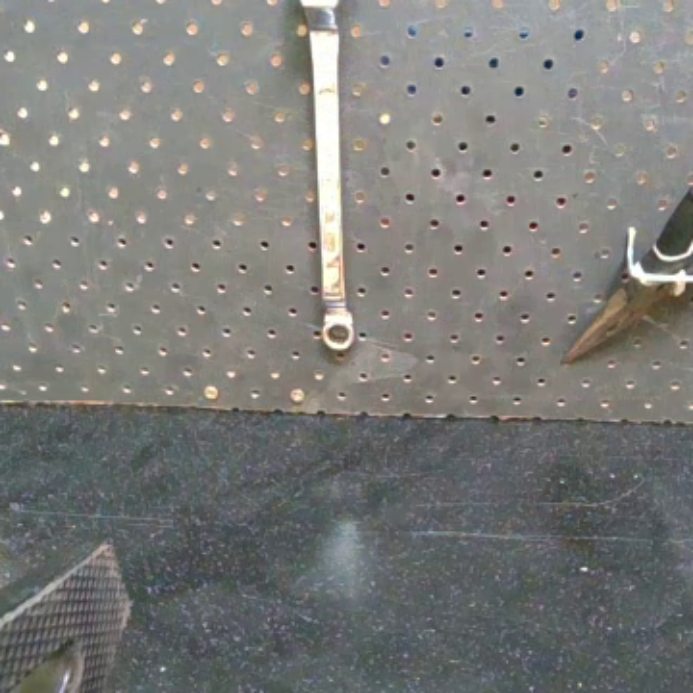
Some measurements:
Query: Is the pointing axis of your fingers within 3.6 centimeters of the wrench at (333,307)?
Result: No
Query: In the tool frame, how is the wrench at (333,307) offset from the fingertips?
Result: 5.8 centimeters to the left, 6.1 centimeters down, 24.7 centimeters forward
